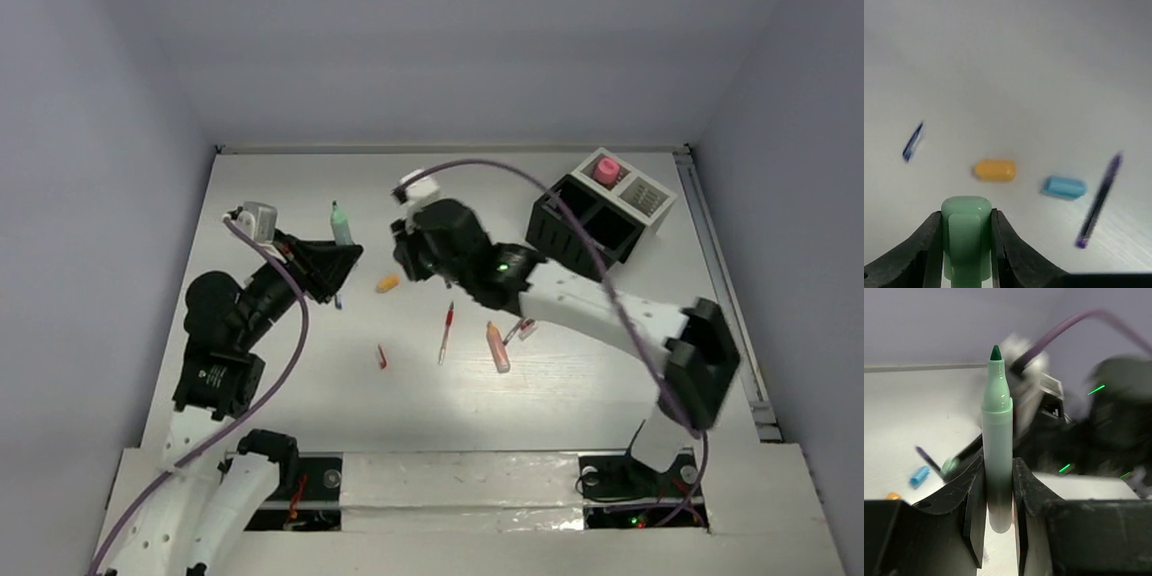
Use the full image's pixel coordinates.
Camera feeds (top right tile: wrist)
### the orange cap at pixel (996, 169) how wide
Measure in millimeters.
approx. 24 millimeters

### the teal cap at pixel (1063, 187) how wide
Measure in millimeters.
approx. 23 millimeters

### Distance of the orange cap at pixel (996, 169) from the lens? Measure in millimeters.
approx. 334 millimeters

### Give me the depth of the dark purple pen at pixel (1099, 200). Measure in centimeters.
approx. 33.1 centimeters

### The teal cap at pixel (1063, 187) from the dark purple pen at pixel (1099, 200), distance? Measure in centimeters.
approx. 4.4 centimeters

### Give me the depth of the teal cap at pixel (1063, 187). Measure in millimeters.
approx. 324 millimeters

